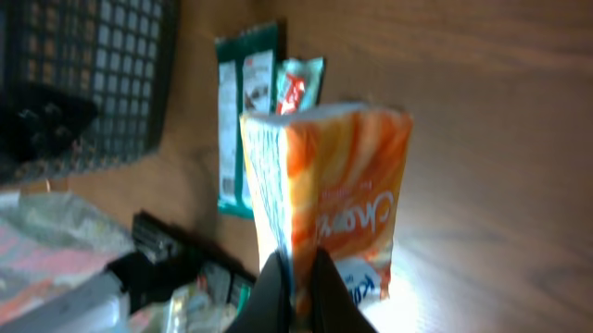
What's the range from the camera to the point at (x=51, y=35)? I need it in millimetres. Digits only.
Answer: 406
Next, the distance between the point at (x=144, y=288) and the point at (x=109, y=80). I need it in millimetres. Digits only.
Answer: 337
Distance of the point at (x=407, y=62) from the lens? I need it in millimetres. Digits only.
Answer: 373
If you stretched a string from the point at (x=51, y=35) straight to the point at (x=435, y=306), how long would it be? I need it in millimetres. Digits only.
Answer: 619
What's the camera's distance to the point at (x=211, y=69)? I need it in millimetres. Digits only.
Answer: 539
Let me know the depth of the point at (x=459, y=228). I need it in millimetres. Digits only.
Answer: 354
